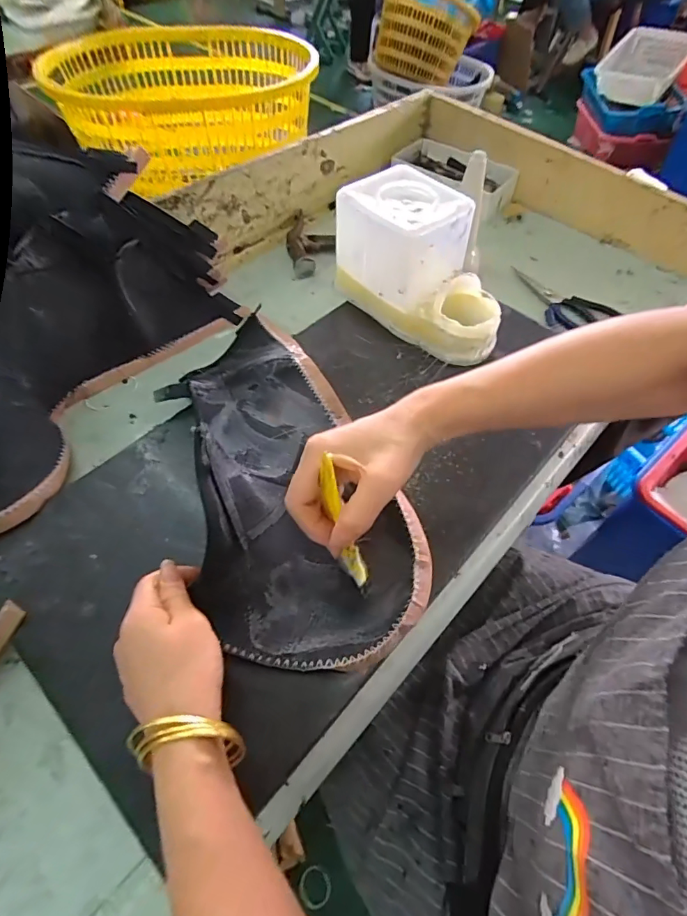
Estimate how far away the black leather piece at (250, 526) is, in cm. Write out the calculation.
Edge pixels: (182, 377), (374, 662)
Real size ≈ 30.2 cm
Apparent size = √((374 - 182)² + (662 - 377)²) = 344 px
Focal length ≈ 450 px
Depth = focal length × real size / apparent size = 450 × 30.2 / 344 = 39.5 cm
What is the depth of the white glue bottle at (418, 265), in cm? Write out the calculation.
Edge pixels: (413, 167), (413, 345)
Real size ≈ 19.7 cm
Apparent size = 345 - 167 = 178 px
Depth = focal length × real size / apparent size = 450 × 19.7 / 178 = 49.8 cm
